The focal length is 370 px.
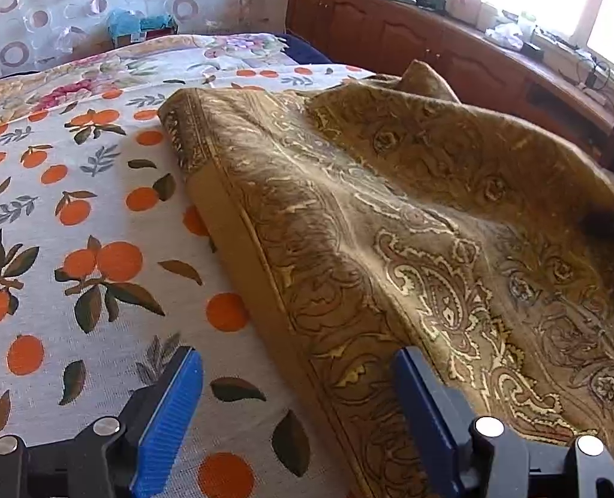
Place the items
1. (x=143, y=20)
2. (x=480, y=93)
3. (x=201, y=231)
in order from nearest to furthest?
(x=201, y=231) → (x=480, y=93) → (x=143, y=20)

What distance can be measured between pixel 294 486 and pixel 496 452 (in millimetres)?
72

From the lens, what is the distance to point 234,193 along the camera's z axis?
16.1 centimetres

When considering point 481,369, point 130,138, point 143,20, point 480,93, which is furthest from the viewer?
point 143,20

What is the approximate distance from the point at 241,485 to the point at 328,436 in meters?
0.034

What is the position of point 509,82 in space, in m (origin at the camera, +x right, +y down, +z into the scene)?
(0.648, -0.538, 0.976)

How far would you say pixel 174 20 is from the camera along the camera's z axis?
1.404 m

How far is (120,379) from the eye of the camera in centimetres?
11.9

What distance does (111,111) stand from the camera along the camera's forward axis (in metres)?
0.246

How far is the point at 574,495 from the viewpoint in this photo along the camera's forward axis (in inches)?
1.86

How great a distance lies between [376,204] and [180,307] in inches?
3.70

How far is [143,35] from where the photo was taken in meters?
1.313

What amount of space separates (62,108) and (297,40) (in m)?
1.159

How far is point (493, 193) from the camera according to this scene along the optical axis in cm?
19.3

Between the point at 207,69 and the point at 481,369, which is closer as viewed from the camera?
the point at 481,369

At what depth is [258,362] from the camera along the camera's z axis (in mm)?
135

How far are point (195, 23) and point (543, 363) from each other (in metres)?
1.914

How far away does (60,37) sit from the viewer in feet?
3.944

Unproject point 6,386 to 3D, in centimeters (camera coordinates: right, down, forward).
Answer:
(-11.8, 5.3, 10.2)

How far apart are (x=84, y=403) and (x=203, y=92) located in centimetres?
19.2

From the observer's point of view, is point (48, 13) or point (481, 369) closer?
point (481, 369)

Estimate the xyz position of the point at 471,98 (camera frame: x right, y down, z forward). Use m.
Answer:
(0.565, -0.521, 1.113)

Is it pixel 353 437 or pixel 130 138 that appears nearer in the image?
pixel 353 437
